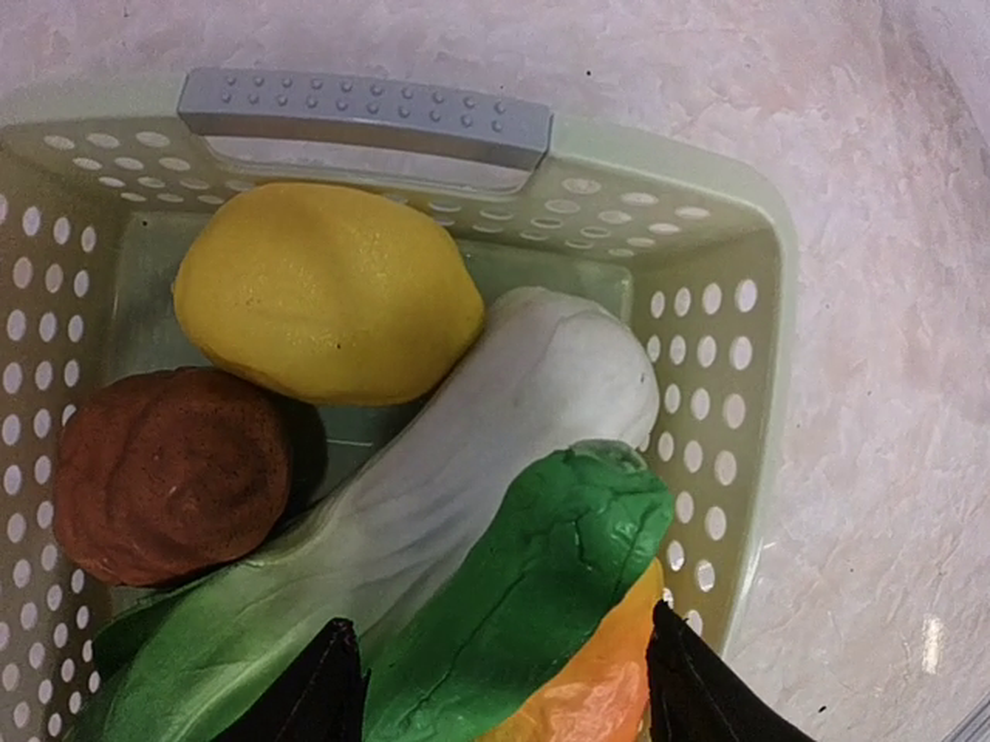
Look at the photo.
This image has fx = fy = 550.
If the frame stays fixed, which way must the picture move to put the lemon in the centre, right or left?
right

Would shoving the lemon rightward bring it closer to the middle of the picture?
yes

